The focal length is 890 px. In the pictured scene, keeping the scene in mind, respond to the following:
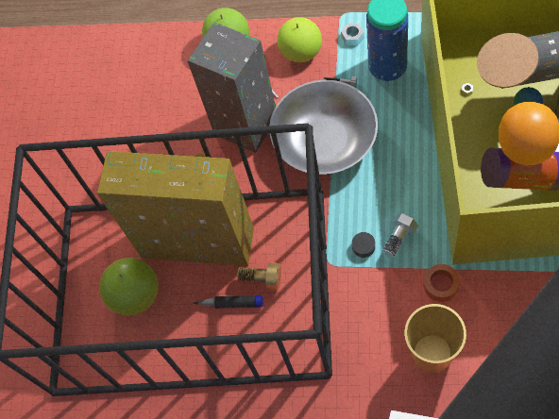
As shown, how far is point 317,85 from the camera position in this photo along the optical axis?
1.354m

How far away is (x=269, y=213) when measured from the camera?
51.67 inches

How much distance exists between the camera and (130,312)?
4.036 ft

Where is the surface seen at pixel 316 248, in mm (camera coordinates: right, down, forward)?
(45, 47, 1063)

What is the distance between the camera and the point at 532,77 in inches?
48.91

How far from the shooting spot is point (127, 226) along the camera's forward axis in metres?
1.200

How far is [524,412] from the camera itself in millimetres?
722

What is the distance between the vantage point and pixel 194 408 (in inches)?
47.40

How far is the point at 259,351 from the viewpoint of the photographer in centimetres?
122.6

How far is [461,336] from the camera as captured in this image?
3.681 ft

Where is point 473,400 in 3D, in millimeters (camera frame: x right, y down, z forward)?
(163, 160, 738)

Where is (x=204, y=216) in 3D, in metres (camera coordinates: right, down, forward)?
(-0.095, 0.009, 1.135)
